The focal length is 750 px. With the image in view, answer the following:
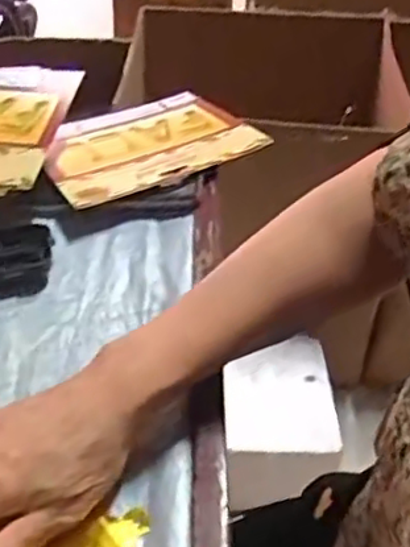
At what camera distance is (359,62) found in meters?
1.537

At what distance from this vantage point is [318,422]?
112.7cm

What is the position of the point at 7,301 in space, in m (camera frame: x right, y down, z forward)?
(-0.151, 0.021, 0.565)

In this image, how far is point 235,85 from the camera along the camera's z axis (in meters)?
1.473

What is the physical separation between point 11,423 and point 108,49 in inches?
49.09

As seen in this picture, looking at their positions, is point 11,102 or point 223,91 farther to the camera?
point 223,91

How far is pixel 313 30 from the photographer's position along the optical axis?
57.82 inches

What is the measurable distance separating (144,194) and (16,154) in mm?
112

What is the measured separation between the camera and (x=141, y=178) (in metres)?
0.642

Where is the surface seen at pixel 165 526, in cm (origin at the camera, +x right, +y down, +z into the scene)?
(-2.3, 14.2, 42.9)

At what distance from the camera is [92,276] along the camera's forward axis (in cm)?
58.5

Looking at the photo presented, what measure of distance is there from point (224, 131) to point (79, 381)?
0.340 m

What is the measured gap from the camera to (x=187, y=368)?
44.0 cm

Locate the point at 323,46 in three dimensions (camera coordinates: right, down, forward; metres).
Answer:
(0.235, -0.453, 1.496)

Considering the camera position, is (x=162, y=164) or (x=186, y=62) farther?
(x=186, y=62)

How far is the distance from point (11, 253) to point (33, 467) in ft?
0.733

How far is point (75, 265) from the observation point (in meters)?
0.594

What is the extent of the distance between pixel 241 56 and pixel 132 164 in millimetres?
851

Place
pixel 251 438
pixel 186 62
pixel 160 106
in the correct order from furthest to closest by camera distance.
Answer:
pixel 186 62
pixel 251 438
pixel 160 106

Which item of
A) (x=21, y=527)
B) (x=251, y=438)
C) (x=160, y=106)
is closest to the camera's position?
(x=21, y=527)

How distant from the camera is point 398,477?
0.343 metres

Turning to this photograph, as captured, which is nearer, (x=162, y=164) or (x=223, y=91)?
(x=162, y=164)

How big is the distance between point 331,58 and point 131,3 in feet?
1.384
